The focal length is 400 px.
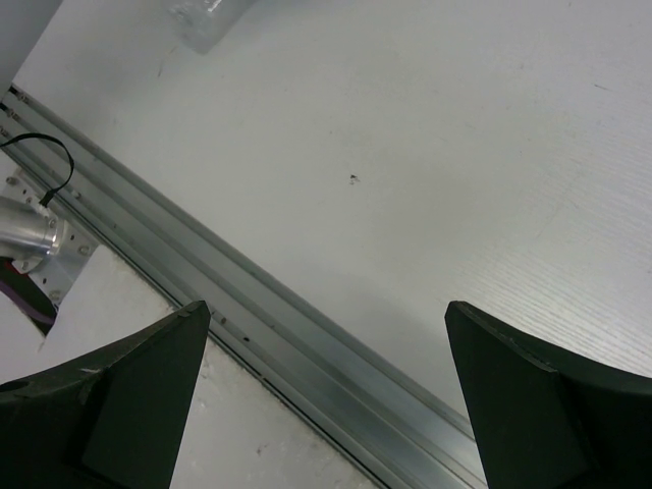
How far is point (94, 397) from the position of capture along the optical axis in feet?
0.263

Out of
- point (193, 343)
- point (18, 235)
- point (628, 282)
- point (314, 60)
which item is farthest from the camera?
point (18, 235)

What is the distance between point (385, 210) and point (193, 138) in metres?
0.237

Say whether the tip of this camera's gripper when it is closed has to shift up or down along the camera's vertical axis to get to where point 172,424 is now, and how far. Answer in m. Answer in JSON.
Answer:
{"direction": "down", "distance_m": 0.029}

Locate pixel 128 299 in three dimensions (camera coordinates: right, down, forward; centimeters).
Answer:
(-21.1, 5.4, 41.5)

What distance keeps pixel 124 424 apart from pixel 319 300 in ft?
0.853

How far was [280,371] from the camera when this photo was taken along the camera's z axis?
0.349m

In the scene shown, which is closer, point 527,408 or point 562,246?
point 527,408

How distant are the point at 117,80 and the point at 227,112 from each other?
0.619ft

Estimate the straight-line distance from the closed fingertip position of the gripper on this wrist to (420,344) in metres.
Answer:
0.186

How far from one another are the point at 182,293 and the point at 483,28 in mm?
376

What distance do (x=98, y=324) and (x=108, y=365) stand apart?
39.0 cm

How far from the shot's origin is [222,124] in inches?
16.85

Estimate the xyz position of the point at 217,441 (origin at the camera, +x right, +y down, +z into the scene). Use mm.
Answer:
(-98, 168, 344)

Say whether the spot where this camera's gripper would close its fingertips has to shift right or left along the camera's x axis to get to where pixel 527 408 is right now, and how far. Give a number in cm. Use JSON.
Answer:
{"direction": "right", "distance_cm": 4.5}

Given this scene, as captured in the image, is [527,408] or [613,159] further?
[613,159]

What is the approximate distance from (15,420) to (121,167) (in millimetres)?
470

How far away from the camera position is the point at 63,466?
71 millimetres

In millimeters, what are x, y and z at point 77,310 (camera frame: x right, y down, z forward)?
(-278, 69, 435)

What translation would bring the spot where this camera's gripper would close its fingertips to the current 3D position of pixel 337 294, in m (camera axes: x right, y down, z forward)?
(0.008, 0.018, 0.195)

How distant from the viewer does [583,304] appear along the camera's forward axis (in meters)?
0.280

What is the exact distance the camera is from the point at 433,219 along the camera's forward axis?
12.95 inches

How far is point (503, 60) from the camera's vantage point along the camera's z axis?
337 mm

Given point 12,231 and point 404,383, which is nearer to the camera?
point 404,383

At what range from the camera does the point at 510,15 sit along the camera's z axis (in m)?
0.344

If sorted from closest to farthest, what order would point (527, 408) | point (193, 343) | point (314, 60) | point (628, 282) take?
point (527, 408) < point (193, 343) < point (628, 282) < point (314, 60)

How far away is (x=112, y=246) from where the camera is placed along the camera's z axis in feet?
1.479
